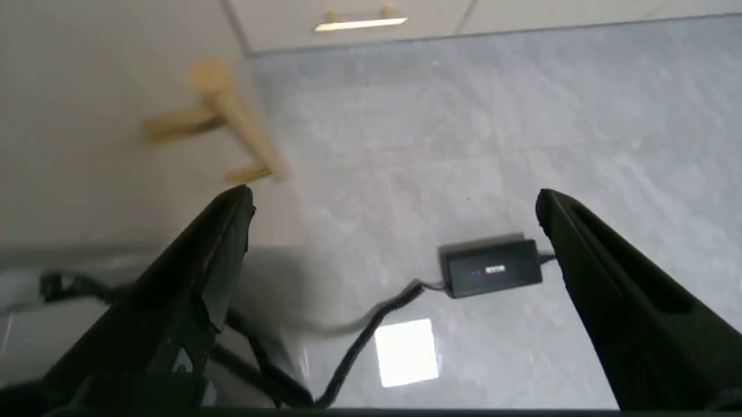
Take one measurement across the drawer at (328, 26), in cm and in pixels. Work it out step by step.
Real span ≈ 41.2 cm
Endpoints: (240, 26), (458, 26)
Apparent span = 458 − 240 = 218 px
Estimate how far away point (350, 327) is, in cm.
82.6
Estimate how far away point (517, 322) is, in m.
0.863
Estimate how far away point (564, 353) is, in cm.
87.7
